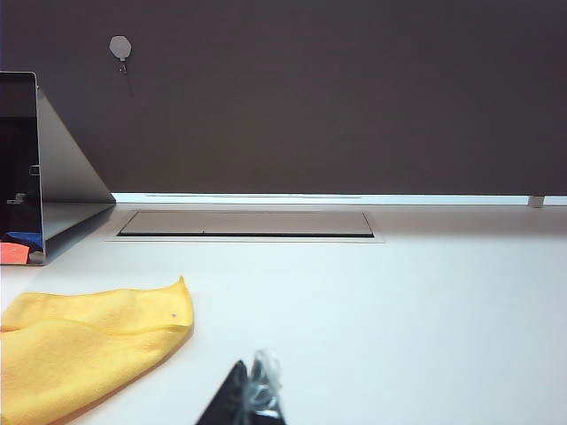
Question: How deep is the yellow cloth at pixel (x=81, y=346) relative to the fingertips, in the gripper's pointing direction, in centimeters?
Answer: ~16.3cm

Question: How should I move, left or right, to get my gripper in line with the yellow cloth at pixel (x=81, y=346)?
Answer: left

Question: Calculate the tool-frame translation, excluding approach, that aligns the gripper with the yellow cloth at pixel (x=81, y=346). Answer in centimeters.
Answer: 16.8cm left and 19.1cm down

